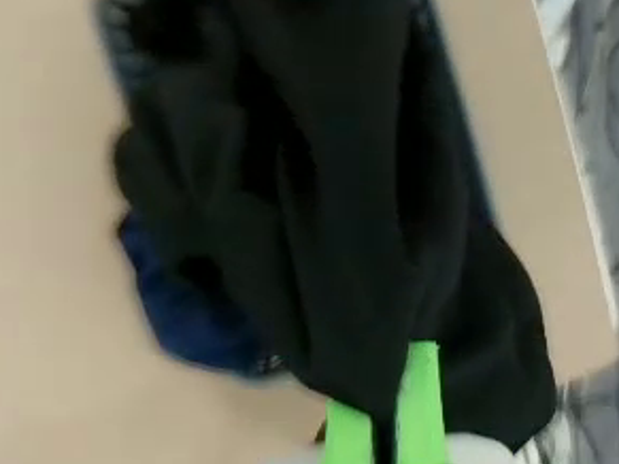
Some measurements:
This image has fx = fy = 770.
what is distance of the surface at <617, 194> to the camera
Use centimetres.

About 157.5 cm.

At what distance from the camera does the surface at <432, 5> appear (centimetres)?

Looks like 50.1 cm.

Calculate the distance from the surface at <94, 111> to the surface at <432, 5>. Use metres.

roughly 0.293 m

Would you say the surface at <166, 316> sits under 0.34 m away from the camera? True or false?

False

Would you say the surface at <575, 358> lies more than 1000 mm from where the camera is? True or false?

False

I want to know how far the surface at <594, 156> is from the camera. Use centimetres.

155.3 cm, roughly.

